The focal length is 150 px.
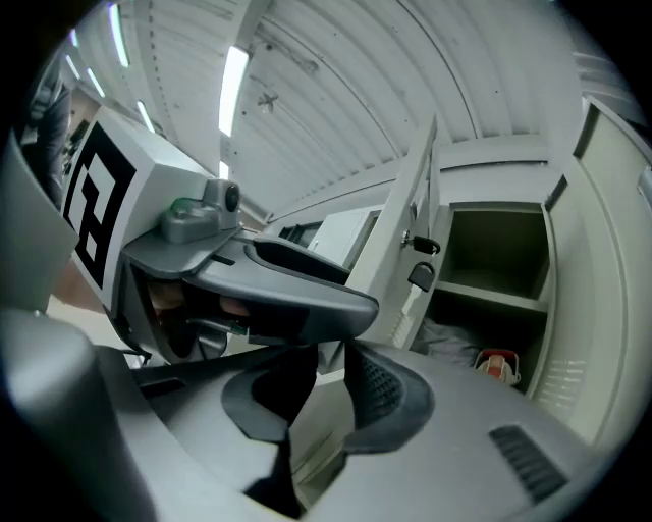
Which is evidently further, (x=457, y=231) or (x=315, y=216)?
(x=315, y=216)

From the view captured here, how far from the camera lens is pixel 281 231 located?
171.73 inches

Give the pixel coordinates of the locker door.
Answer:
(400, 231)

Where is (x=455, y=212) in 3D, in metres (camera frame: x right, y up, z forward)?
(0.347, 0.135, 0.336)

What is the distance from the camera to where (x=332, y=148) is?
1.549m

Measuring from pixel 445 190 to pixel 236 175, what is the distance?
4.257m

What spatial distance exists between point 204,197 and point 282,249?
0.240 ft

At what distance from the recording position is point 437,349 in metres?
0.272

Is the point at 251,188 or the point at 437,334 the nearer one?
the point at 437,334

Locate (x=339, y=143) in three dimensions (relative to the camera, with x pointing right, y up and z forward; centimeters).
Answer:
(13.4, 131.0, 144.6)

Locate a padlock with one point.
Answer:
(420, 272)

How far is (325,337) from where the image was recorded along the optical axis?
0.097 m

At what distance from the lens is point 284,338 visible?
87 mm

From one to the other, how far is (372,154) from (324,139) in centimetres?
57.4

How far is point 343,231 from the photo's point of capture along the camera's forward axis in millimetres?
625

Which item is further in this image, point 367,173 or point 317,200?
point 317,200

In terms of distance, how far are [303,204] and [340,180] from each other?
1.114 meters

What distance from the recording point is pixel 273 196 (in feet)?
11.510

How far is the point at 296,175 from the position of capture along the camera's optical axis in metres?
2.360
